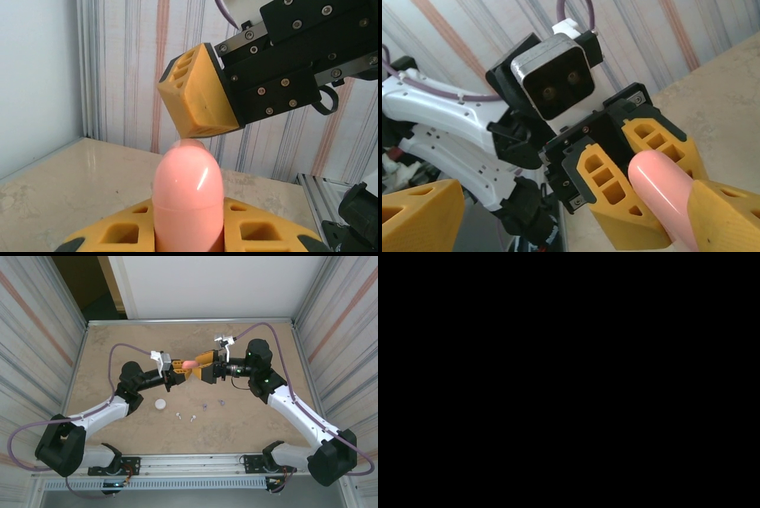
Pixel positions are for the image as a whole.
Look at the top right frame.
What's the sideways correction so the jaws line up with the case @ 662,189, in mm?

38 mm to the right.

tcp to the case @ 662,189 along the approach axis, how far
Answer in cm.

Approximately 1.6 cm.

